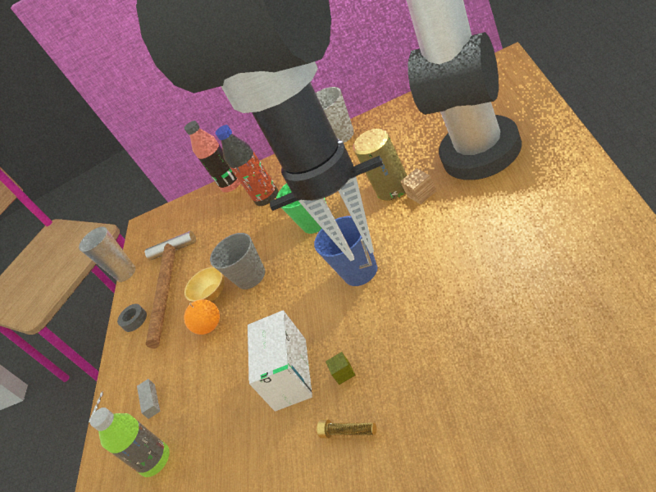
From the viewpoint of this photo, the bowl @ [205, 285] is 123.8 cm away.
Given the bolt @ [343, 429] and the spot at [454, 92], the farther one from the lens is the spot at [454, 92].
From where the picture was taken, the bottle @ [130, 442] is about 93.4 cm away.
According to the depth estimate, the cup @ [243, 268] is 114.4 cm from the camera.
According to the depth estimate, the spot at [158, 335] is 118.2 cm from the camera.
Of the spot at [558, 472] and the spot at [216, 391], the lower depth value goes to the spot at [558, 472].
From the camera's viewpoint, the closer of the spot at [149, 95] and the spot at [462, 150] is the spot at [462, 150].
